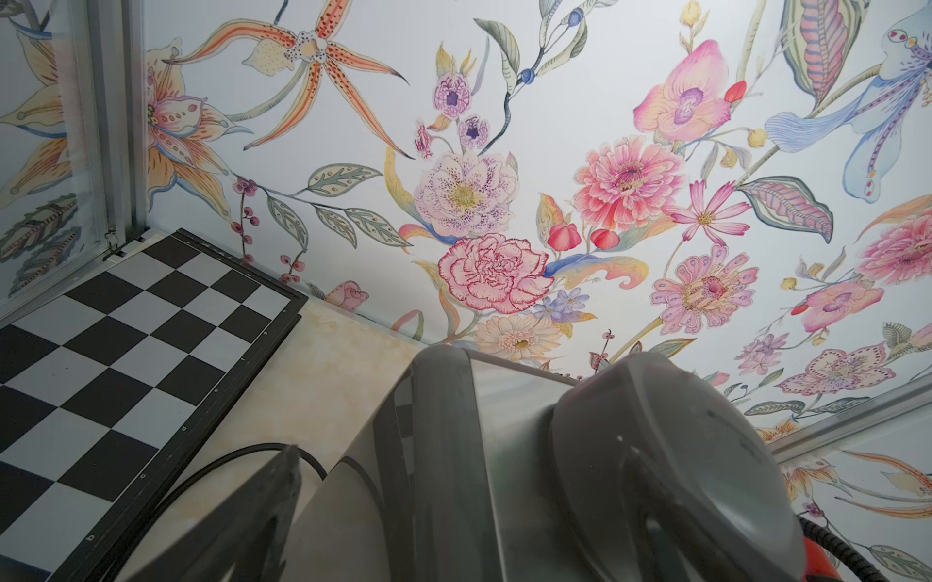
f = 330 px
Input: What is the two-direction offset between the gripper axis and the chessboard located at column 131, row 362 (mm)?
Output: left by 274 millimetres and down by 88 millimetres
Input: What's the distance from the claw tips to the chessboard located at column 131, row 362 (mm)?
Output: 325 millimetres
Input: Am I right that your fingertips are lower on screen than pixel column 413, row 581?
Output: no
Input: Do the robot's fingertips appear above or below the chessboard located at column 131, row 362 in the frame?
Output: below
